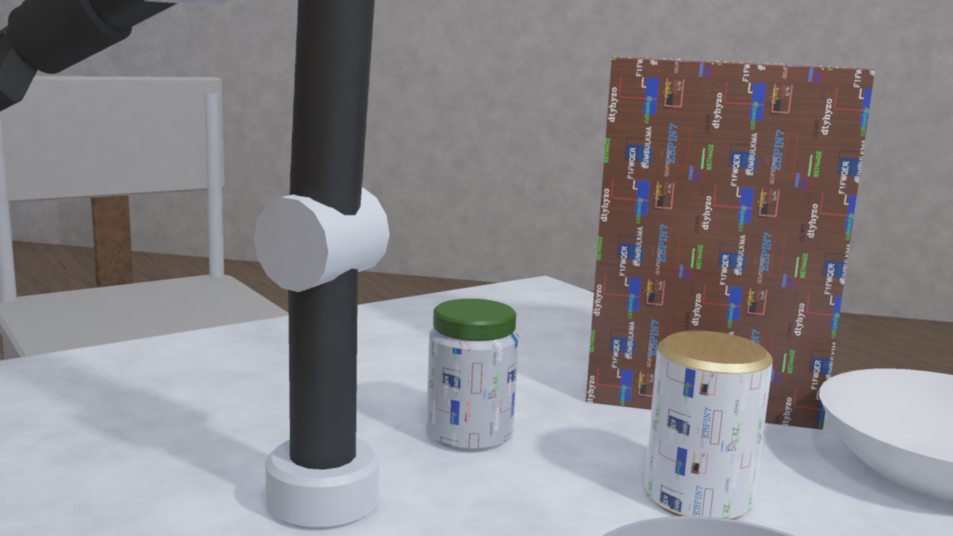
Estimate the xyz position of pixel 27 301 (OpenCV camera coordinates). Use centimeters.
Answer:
(-79.6, 6.0, 164.2)

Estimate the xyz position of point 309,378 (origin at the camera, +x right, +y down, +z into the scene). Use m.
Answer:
(-0.102, 0.068, 0.566)

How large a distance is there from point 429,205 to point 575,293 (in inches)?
99.30

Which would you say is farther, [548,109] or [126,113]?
[548,109]

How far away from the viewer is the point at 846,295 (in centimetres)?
341.7

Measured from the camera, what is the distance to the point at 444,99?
3506 millimetres

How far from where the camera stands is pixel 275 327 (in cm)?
95.5

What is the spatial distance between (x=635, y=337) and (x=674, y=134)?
17.1cm

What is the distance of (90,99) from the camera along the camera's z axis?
1.649 meters

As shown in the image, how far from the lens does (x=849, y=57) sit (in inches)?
126.82

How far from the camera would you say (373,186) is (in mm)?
3638

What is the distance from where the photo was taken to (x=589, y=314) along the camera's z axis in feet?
3.431

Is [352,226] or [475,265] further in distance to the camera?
[475,265]

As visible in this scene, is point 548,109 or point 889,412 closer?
point 889,412

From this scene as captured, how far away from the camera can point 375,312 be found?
3.349ft

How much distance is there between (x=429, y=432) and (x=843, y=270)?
1.135 ft

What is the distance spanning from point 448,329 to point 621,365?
0.183m
